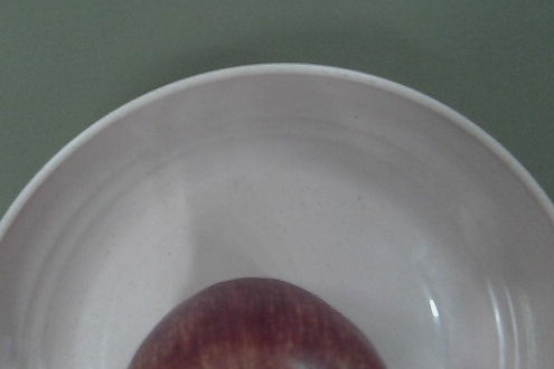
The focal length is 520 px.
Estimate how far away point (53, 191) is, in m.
0.161
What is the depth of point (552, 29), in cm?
18.5
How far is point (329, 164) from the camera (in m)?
0.178
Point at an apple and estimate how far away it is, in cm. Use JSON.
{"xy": [253, 350], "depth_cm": 11.7}
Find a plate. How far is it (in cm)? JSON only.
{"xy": [325, 179], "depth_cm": 17.9}
